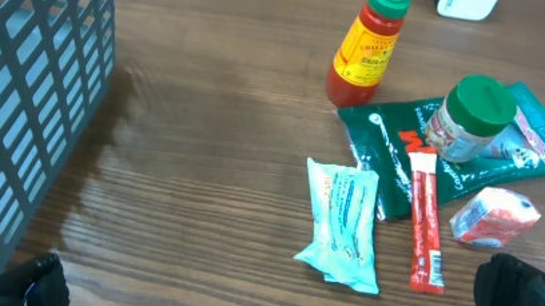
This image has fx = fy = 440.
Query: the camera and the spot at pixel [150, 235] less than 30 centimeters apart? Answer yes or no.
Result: No
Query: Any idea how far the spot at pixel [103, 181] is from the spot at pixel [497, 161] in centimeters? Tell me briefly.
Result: Straight line: 43.6 centimeters.
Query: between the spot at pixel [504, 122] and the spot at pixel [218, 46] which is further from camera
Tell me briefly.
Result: The spot at pixel [218, 46] is deeper.
